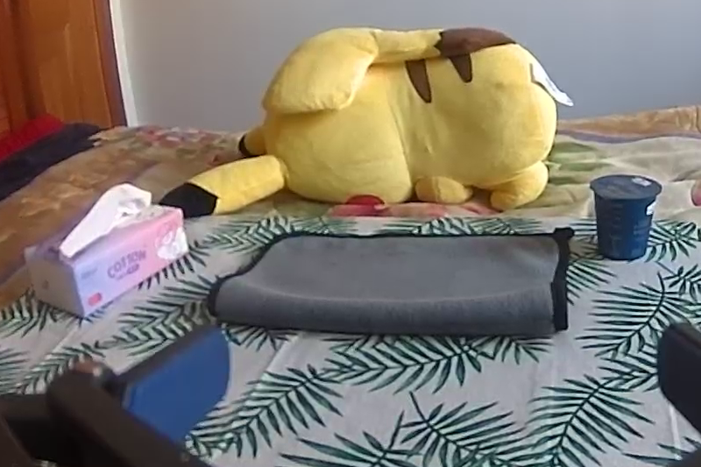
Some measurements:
[request] To put the tissue box at x=80, y=284 where the leaf-print cloth at x=566, y=419 is, should it go right or left in the photo?
[reply] right
[request] which direction does the yellow plush toy need to be dragged to reach the tissue box at x=80, y=284, right or left?
[reply] left
[request] Which side of the image should the dark blue cup move toward to become horizontally centred?
[reply] left
[request] With respect to the leaf-print cloth at x=566, y=419, does the tissue box at x=80, y=284 appear down or up in the frame?
[reply] up
[request] Hey, how would you shift the leaf-print cloth at x=566, y=419 so it ends up where the grey towel at x=333, y=284 is? Use the camera's left/right, up/down and forward/back.
[reply] 17.4cm to the left, then 5.7cm up, then 17.8cm forward
[request] camera-relative depth of the yellow plush toy versus the leaf-print cloth at x=566, y=419: farther or closer?
[reply] farther
[request] If the yellow plush toy were pushed to the tissue box at x=80, y=284, would it move closer to the viewer or farther from the viewer?
[reply] closer
[request] To get the dark blue cup to the grey towel at x=333, y=284, which way does it have to go in the frame: down or up?
[reply] down
